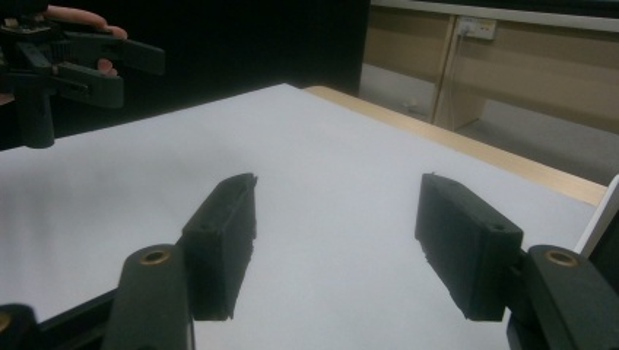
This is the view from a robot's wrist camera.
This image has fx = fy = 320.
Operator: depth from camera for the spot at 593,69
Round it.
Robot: 48 in
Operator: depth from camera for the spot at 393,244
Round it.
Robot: 11 in
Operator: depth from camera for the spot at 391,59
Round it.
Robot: 73 in
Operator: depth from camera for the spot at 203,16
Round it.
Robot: 45 in
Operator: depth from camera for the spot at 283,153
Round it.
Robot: 17 in
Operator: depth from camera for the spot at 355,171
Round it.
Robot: 16 in
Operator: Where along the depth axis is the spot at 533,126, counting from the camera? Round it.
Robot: 80 in
